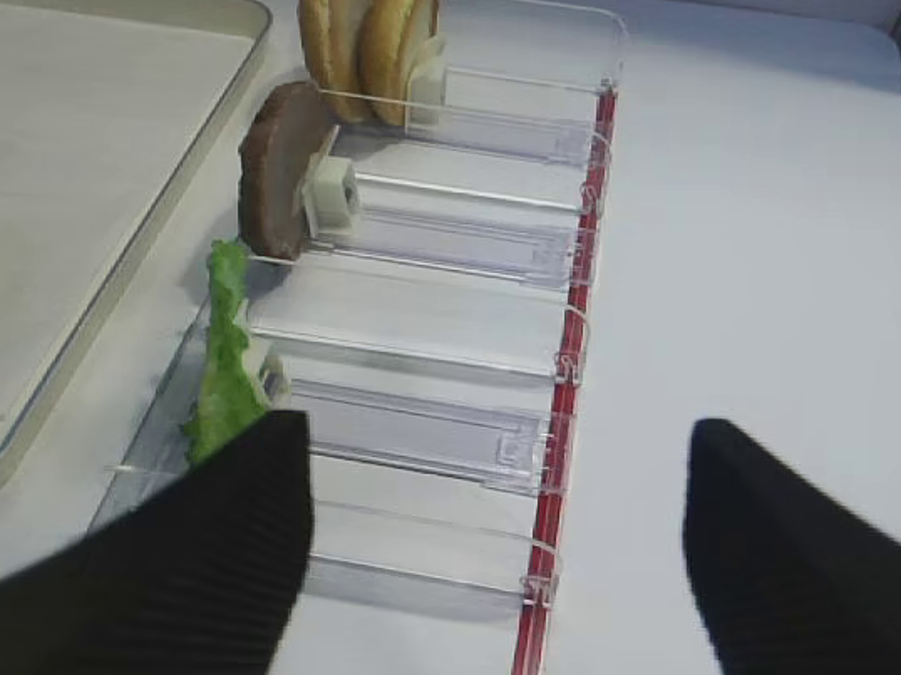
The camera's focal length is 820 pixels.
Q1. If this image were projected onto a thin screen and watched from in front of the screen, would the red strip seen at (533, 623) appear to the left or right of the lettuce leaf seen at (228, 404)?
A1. right

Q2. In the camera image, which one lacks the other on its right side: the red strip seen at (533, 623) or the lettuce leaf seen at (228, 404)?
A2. the red strip

